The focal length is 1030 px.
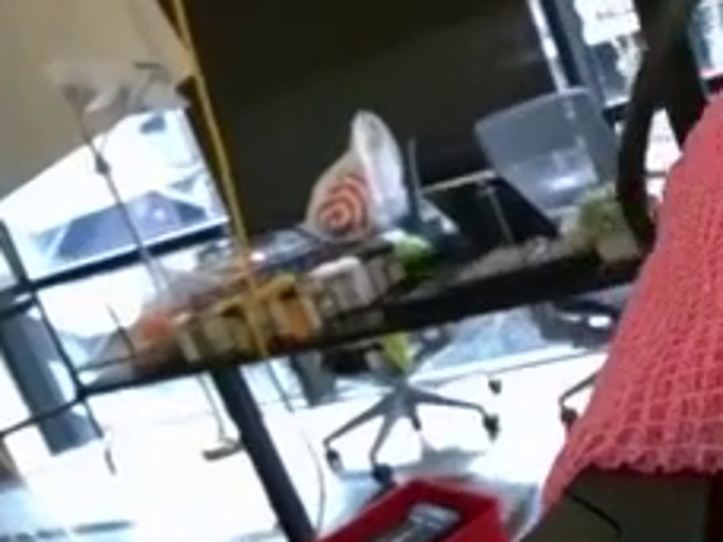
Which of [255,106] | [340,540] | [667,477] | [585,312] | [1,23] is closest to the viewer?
[667,477]

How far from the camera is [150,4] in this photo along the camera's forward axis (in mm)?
4072

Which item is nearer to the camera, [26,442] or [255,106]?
[255,106]

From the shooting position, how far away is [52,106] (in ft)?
14.68

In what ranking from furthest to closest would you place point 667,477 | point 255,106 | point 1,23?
1. point 1,23
2. point 255,106
3. point 667,477

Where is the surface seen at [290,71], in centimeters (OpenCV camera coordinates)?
(-23.0, -70.6, 378.4)

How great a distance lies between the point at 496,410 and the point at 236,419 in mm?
972

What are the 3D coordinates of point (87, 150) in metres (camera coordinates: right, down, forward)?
(-1.039, -0.479, 4.438)

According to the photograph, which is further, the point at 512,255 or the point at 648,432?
the point at 512,255

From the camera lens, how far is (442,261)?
8.063 ft

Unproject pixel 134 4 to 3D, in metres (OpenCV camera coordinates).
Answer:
(-0.805, -0.991, 4.109)

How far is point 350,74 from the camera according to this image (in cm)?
365.8

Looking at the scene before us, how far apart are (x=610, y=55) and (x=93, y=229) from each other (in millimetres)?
2328

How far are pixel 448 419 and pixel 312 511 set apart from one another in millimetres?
592

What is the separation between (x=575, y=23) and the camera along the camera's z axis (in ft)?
10.68

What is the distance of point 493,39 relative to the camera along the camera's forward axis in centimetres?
335.6

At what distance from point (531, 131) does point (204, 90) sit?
133.7 cm

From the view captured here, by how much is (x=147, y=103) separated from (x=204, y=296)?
1.77 metres

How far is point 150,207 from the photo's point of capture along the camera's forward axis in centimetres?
436.7

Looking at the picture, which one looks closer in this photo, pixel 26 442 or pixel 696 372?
pixel 696 372

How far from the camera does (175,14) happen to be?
4.00 metres

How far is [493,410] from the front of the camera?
362.5cm

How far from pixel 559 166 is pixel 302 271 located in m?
1.06
